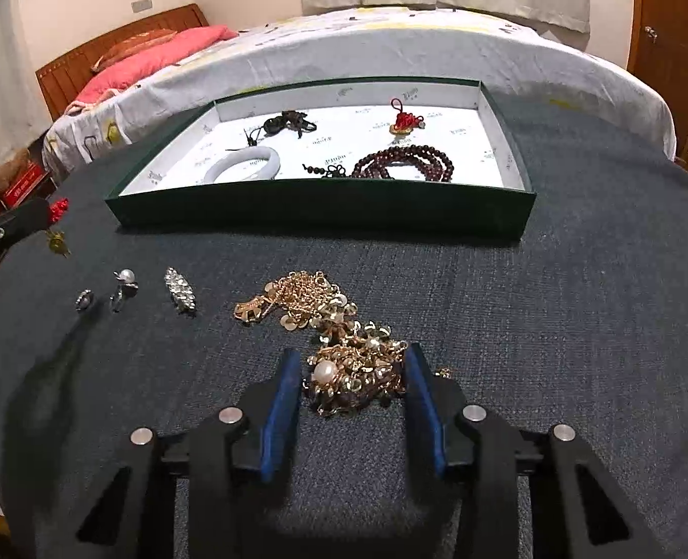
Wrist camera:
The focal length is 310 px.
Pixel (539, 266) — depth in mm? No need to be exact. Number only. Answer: 147
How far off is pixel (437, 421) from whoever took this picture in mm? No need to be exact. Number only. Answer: 75
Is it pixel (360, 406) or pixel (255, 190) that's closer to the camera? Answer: pixel (360, 406)
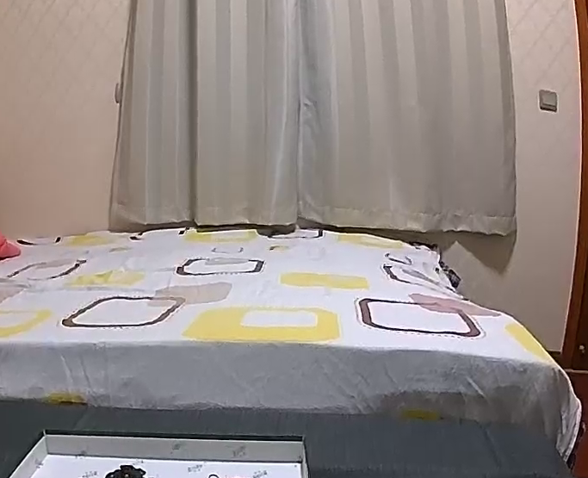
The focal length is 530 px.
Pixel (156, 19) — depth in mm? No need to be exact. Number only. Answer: 2085
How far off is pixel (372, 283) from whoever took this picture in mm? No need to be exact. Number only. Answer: 1268
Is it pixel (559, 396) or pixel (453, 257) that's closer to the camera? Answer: pixel (559, 396)
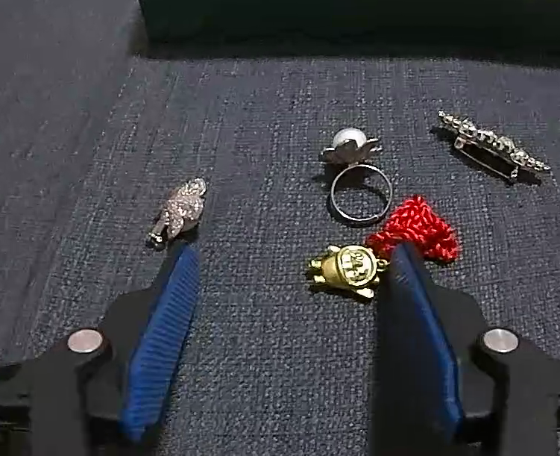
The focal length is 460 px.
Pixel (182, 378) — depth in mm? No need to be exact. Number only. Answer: 116
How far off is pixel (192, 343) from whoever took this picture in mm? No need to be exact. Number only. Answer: 120
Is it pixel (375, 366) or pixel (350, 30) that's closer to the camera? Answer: pixel (375, 366)
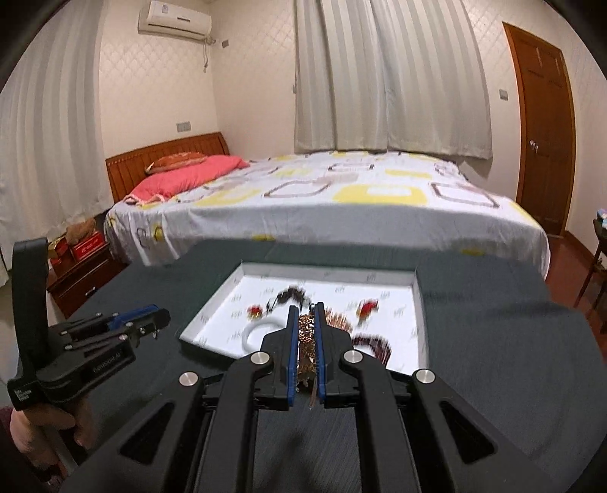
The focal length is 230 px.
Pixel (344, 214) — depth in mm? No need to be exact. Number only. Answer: 572
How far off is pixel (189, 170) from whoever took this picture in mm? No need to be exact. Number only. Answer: 1291
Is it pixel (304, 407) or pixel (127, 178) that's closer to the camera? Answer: pixel (304, 407)
